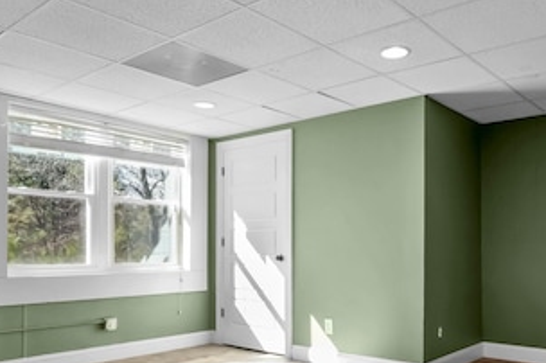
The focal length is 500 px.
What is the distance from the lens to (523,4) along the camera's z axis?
2769mm

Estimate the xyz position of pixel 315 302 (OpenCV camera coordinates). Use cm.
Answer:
(45, 126, 506)

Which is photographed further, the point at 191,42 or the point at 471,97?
the point at 471,97

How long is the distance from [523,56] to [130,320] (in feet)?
15.1

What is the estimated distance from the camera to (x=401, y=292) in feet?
14.4

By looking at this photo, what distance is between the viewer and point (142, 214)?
5910 millimetres

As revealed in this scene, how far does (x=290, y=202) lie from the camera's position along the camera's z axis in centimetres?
546

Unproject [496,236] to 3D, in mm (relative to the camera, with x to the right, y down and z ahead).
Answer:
(2418, 586, 5096)

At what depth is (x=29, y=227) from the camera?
5.12m

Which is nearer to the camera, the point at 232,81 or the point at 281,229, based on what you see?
the point at 232,81

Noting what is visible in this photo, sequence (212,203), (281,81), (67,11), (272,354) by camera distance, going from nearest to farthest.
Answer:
(67,11), (281,81), (272,354), (212,203)

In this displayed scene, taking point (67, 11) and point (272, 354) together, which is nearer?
point (67, 11)

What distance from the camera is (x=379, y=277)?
4.57 metres

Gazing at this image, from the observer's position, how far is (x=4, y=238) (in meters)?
4.87

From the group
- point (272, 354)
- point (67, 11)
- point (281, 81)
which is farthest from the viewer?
point (272, 354)

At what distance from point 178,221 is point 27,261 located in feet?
5.47

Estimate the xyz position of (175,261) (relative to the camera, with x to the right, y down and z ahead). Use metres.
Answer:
(-1.13, 0.98, 6.16)

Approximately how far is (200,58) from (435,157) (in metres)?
2.20

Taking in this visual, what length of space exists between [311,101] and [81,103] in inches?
85.3

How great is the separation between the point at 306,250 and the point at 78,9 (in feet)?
9.83

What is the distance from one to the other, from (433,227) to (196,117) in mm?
2679

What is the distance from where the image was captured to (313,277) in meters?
5.12

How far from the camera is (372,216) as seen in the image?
15.5 feet
